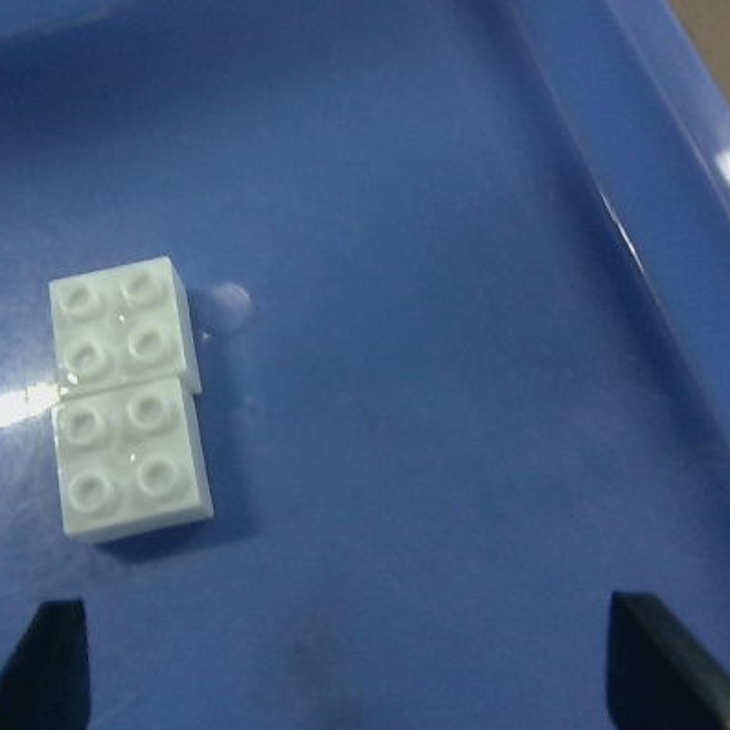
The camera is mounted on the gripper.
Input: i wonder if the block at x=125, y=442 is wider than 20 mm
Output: Yes
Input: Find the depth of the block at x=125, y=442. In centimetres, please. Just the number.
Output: 20.4
